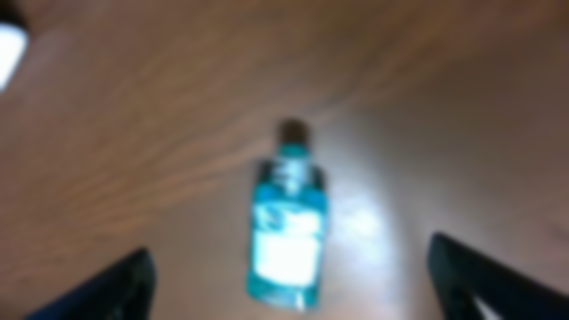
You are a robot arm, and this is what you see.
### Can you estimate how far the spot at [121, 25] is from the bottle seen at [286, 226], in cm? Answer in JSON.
{"estimate_cm": 22}

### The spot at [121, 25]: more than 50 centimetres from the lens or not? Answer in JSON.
{"estimate": false}

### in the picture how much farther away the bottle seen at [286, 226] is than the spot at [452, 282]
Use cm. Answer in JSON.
{"estimate_cm": 17}

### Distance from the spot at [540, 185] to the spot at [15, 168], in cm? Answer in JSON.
{"estimate_cm": 54}

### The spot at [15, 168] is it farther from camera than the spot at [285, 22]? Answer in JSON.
{"estimate": true}

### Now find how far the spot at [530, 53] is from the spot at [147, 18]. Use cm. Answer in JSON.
{"estimate_cm": 30}

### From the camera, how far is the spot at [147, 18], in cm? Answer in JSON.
{"estimate_cm": 24}

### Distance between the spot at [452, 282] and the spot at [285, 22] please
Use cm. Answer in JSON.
{"estimate_cm": 21}

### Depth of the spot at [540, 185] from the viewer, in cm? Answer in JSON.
{"estimate_cm": 25}

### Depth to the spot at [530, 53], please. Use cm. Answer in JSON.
{"estimate_cm": 21}

